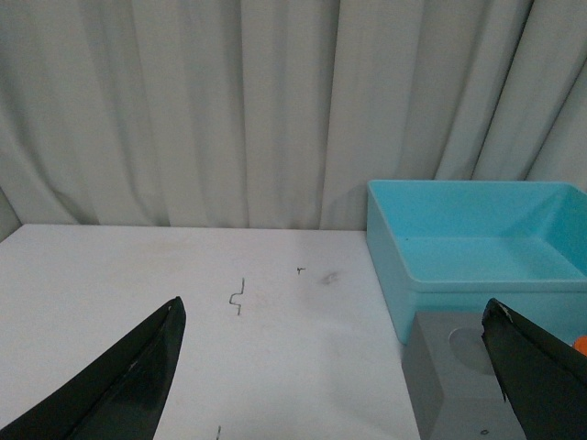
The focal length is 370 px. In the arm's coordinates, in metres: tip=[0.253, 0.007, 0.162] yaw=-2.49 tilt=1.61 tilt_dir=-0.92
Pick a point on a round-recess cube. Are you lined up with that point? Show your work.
Round-recess cube: at (454, 375)
Going straight down, the gripper lands: below the picture
Error right in the picture ≈ 0.126 m
Error up in the picture ≈ 0.122 m
Picture right, in the arm's axes = (cos(yaw), sin(yaw)) = (cos(-2.49), sin(-2.49)) = (-0.795, -0.606)
Picture up, in the arm's axes = (-sin(yaw), cos(yaw)) = (0.606, -0.795)
Move = error right · picture right + error up · picture up = 0.126 · (-0.795, -0.606) + 0.122 · (0.606, -0.795) = (-0.026, -0.173) m
Target = tip + move = (0.253, 0.007) + (-0.026, -0.173) = (0.227, -0.166) m
Distance to move = √((-0.026)² + (-0.173)²) = 0.175 m
Lined up (within 0.02 m)? 0.175 ≥ 0.02, so no
